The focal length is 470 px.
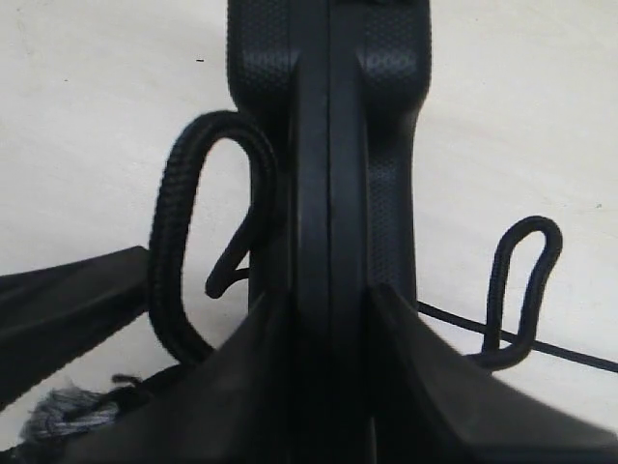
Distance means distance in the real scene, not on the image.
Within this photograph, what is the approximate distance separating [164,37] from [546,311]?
325 mm

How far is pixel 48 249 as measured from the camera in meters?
0.320

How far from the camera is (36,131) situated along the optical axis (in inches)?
12.91

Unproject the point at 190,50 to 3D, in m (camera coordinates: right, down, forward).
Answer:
(-0.083, -0.114, 0.338)

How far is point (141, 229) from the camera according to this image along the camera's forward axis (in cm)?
32.3

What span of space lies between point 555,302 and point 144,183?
29.2 cm

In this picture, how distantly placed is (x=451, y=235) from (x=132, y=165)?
224 mm

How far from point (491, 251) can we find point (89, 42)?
0.316m

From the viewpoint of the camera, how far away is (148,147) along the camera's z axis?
33.0 cm

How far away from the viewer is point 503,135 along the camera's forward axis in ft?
1.114

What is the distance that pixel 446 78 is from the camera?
1.123 feet

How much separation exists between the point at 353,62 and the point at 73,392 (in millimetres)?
288

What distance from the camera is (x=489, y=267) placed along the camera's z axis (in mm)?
328

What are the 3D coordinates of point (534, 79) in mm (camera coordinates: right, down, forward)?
(163, -95, 345)

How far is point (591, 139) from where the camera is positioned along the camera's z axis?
34.1 centimetres

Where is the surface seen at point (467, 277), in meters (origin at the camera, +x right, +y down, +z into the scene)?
(0.109, 0.045, 0.327)

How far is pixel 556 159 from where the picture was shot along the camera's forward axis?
33.9cm

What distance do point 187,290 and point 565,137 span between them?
28.4 cm
